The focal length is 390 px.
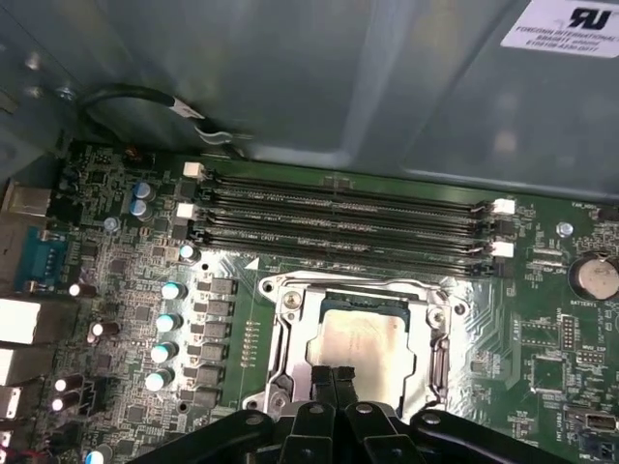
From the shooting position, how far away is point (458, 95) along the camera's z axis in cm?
12.3

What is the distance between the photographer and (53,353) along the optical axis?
179mm

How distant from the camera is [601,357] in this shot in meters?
0.185

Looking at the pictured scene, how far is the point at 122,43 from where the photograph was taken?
4.69 inches

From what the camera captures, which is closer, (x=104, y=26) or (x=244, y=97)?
(x=104, y=26)

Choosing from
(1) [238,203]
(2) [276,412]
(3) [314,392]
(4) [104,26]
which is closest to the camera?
(4) [104,26]

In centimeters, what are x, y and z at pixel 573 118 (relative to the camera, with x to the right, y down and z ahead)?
(9.0, -4.0, 12.8)

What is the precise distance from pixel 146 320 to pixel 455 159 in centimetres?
16.2

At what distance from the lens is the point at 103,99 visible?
141mm

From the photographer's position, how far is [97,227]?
19.1 cm

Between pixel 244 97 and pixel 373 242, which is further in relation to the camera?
pixel 373 242

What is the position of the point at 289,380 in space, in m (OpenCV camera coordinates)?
(-0.008, 0.066, 0.177)

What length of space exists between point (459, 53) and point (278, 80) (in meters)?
0.058

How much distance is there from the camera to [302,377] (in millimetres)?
174

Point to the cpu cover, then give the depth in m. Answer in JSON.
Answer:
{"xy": [291, 342], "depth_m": 0.178}

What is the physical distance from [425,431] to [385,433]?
12 millimetres

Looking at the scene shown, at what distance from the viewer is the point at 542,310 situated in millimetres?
188

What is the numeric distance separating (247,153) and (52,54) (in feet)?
0.294
